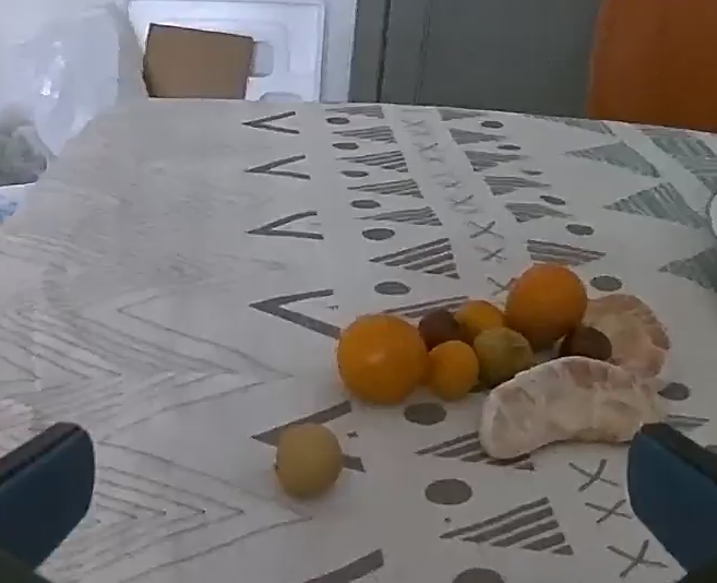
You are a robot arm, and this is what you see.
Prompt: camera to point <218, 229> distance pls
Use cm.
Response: 46.9 centimeters from the camera.

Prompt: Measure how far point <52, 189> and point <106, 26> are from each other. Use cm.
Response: approx 127.3 centimeters

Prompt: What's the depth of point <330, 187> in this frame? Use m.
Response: I'd estimate 0.529 meters.

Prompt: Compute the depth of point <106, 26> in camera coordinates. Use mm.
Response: It's about 1622 millimeters away.

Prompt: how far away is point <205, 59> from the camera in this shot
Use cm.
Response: 177.1 centimeters or so.

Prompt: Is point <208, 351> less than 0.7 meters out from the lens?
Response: yes

